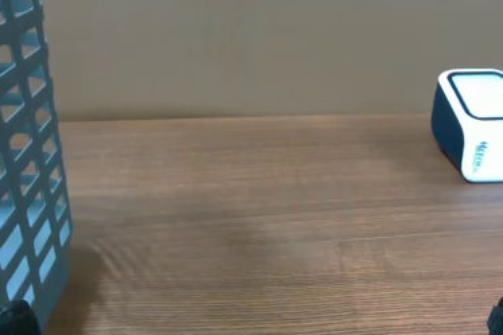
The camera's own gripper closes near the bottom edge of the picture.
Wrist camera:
Is the small white box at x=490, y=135 less than 190 millimetres from where the fingers end? -> Nope.
